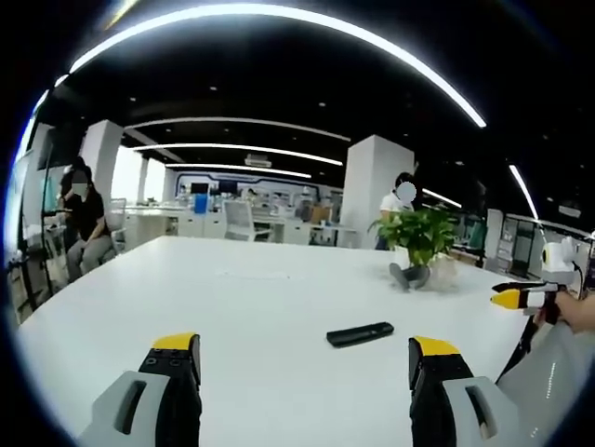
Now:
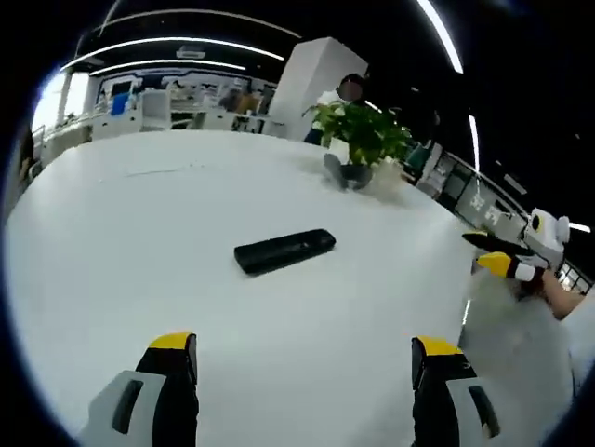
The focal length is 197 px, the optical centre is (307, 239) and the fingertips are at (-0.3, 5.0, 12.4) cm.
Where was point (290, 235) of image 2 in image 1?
[364, 326]
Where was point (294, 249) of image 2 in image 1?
[365, 334]
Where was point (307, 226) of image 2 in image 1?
[375, 321]
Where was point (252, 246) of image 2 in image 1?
[338, 331]
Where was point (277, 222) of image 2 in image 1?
[354, 318]
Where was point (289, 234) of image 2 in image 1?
[363, 325]
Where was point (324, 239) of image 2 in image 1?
[385, 328]
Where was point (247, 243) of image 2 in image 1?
[335, 330]
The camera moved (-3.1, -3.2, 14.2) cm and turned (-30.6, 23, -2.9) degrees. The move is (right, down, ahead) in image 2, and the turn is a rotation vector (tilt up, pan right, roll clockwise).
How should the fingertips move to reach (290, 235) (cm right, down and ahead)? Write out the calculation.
Same point in image 1: (364, 326)
Lens distortion: too large to triangulate
Depth: about 26.7 cm
Right of the camera = (x - centre x) * depth / focal length = (290 - 307) * 26.7 / 197 = -2.3 cm
Down from the camera = (y - centre y) * depth / focal length = (235 - 239) * 26.7 / 197 = -0.5 cm
Offset = (right, down, depth) - fingertips = (-2.3, -0.5, 26.7) - (-0.3, 5.0, 12.4) = (-2.0, -5.5, 14.3) cm
Between the fingers? no
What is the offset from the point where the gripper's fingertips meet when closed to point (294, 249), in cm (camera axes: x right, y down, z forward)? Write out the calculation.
Same point in image 1: (365, 334)
Lens distortion: too large to triangulate
Depth: about 24.8 cm
Right of the camera = (x - centre x) * depth / focal length = (294 - 307) * 24.8 / 197 = -1.6 cm
Down from the camera = (y - centre y) * depth / focal length = (249 - 239) * 24.8 / 197 = 1.3 cm
Offset = (right, down, depth) - fingertips = (-1.6, 1.3, 24.8) - (-0.3, 5.0, 12.4) = (-1.3, -3.7, 12.4) cm
Between the fingers? no
